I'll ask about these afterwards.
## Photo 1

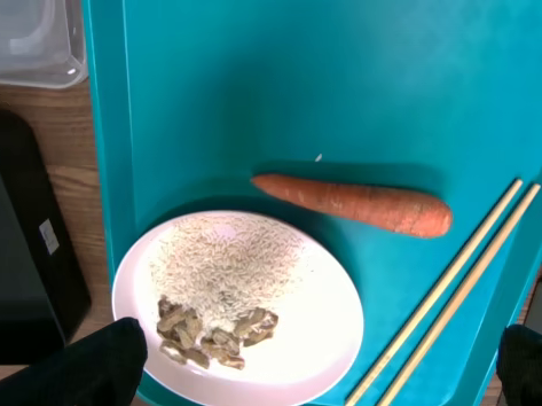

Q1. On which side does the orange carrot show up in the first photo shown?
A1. right

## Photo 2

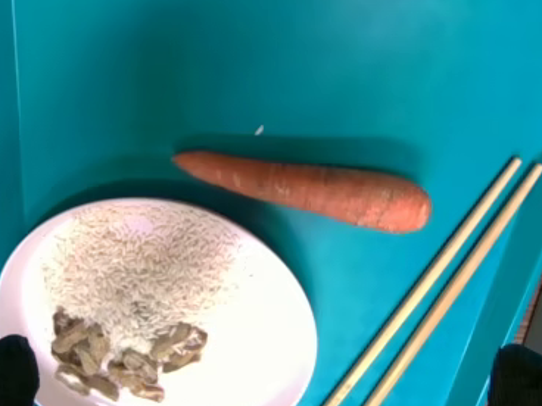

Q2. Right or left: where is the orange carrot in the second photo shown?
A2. right

